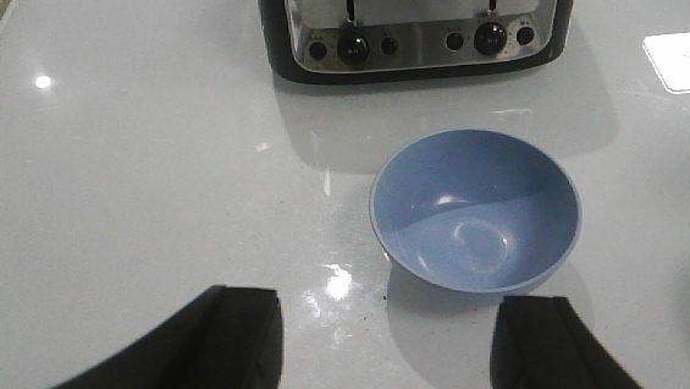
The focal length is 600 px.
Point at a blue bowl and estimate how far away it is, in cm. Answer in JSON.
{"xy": [476, 211], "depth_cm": 43.9}
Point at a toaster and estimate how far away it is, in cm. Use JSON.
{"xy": [362, 5], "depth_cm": 48.0}
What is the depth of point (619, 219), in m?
0.446
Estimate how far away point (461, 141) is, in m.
0.430
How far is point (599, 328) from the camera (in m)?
0.391
